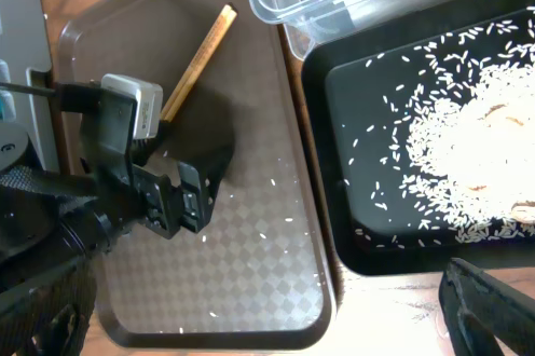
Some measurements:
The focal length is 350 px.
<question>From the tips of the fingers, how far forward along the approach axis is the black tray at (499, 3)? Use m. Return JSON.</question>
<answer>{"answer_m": 0.209}</answer>
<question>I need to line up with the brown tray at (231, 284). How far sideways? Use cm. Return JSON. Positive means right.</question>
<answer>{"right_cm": -3.4}</answer>
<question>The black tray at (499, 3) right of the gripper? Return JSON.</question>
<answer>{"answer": true}</answer>
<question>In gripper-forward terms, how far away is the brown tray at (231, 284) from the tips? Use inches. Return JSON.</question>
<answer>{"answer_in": 8.0}</answer>
